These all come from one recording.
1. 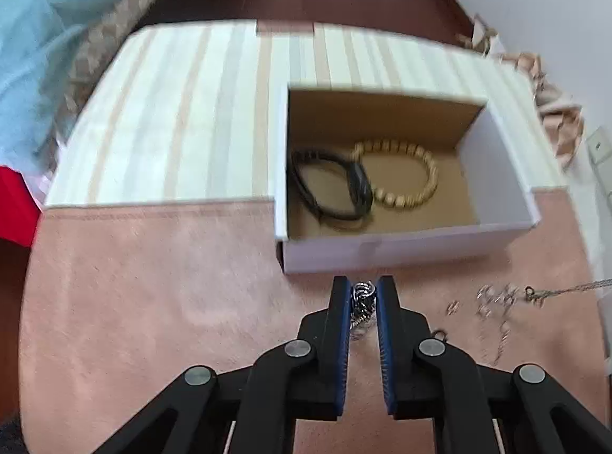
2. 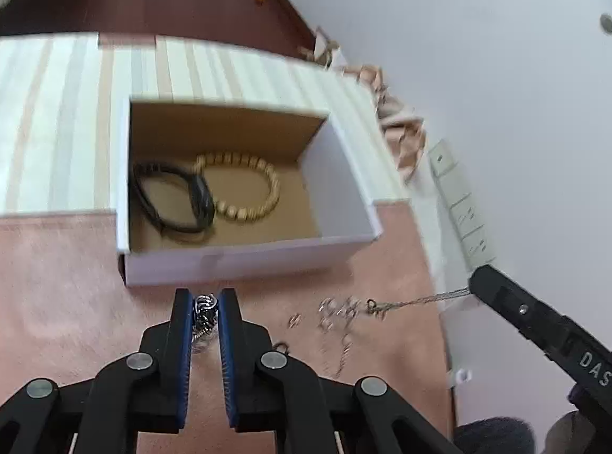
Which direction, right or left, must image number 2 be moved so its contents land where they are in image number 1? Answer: Right.
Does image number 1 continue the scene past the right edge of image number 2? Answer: No.
